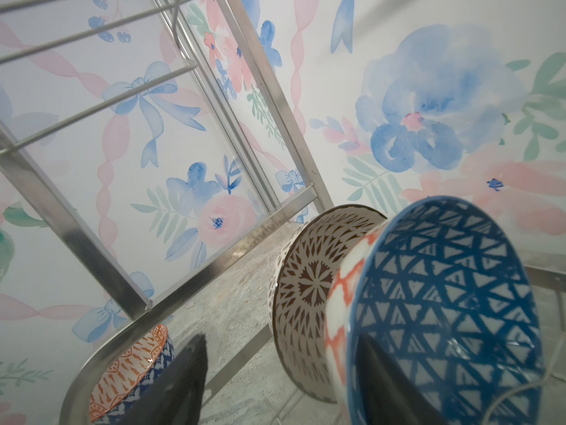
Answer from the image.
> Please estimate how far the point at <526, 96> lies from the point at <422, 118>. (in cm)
8.0 cm
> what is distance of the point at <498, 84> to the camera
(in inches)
7.9 in
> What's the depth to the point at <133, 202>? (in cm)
47.6 cm
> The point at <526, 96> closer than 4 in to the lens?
no
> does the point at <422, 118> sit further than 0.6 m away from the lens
no
